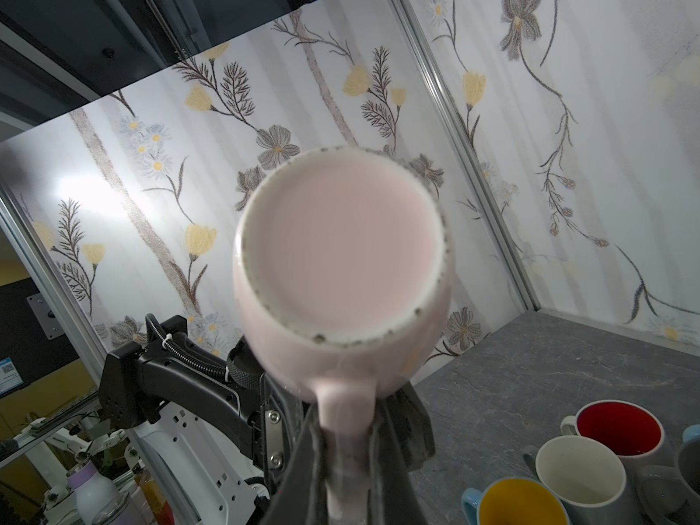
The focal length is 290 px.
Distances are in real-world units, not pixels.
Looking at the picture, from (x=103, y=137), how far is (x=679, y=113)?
1.064 m

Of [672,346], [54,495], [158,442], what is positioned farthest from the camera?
[54,495]

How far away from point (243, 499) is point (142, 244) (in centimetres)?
56.7

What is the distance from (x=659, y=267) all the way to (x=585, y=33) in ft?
1.291

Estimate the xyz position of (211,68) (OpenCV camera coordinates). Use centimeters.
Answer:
(-33.6, -44.4, 70.3)

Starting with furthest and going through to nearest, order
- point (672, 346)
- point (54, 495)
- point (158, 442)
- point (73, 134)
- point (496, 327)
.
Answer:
point (54, 495)
point (496, 327)
point (73, 134)
point (672, 346)
point (158, 442)

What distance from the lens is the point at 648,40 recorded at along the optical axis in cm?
40.1

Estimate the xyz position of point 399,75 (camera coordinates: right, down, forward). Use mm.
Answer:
(134, -470, 781)

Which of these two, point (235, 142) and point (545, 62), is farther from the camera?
point (235, 142)

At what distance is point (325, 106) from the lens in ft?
2.484

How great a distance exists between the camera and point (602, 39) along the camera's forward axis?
1.456 ft

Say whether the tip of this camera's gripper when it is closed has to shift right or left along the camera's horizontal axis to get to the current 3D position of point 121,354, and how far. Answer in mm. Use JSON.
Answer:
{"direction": "left", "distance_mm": 263}

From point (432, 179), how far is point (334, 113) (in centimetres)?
31.2

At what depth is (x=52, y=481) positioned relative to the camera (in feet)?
3.377

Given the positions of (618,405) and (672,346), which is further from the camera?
(672,346)

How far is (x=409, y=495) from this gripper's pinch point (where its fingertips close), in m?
0.039

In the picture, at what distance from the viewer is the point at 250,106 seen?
0.726m

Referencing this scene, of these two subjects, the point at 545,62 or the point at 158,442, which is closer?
the point at 158,442

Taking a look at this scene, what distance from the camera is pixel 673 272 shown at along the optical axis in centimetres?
51.0

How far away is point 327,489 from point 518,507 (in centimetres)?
38.9

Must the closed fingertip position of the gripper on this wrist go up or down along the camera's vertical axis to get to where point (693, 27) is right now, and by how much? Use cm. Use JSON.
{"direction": "up", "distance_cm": 32.1}

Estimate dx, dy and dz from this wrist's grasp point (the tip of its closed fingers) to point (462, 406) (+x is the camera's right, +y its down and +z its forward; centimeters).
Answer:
(24.1, 23.9, 54.9)

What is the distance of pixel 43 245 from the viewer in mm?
663

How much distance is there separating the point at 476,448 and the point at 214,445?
43.7 cm

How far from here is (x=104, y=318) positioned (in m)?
0.697

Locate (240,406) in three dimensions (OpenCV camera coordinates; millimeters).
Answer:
(-113, 139, 310)

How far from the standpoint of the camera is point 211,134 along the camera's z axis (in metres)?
0.715
